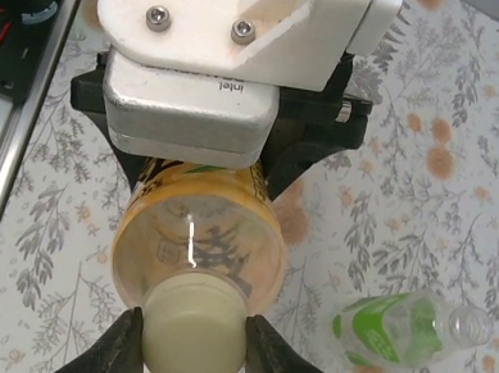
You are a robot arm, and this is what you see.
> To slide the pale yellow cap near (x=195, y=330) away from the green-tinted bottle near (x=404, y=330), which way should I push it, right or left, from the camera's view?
Left
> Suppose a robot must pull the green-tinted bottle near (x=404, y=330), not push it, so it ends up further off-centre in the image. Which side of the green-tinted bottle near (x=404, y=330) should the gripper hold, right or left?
Right
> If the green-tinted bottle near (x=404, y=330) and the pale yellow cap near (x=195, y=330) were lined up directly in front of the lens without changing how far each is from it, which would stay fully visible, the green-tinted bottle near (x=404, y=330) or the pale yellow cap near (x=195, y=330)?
The pale yellow cap
